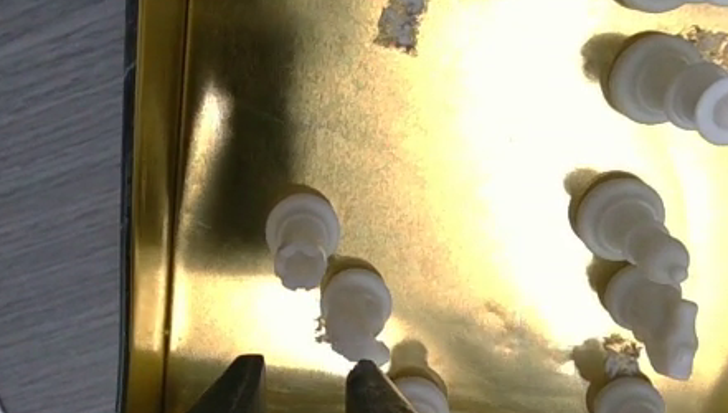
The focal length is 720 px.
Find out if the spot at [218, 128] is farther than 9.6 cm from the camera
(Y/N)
Y.
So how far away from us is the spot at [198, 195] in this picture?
About 17 cm.
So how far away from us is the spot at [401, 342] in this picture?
About 19 cm.
